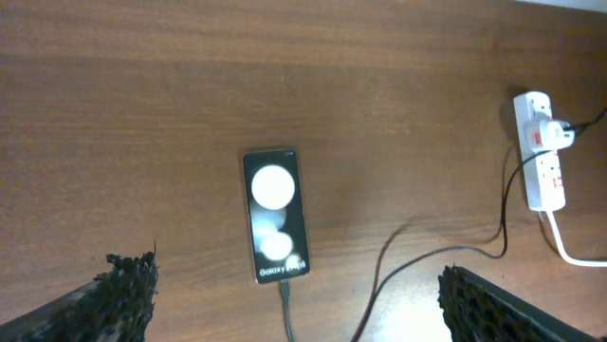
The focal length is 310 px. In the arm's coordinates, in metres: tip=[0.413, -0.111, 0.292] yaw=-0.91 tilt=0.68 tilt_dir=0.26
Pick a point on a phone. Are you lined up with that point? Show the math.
Phone: at (279, 238)
Going straight down, the gripper lands at: (230, 235)
Offset right in the picture: about 0.061 m
Offset up in the picture: about -0.004 m
Picture right, in the arm's axes = (cos(yaw), sin(yaw)) = (cos(-0.91), sin(-0.91)) = (0.614, -0.790)
Picture up, in the arm's axes = (-sin(yaw), cos(yaw)) = (0.790, 0.614)
Move = offset right * picture right + offset up * picture up = 0.061 * (0.614, -0.790) + (-0.004) * (0.790, 0.614) = (0.034, -0.051) m
Goal = tip + move = (0.413, -0.111) + (0.034, -0.051) = (0.447, -0.162) m
Distance to move = sqrt(0.034^2 + (-0.051)^2) = 0.061 m
Lined up (within 0.02 m)? 0.061 >= 0.02, so no
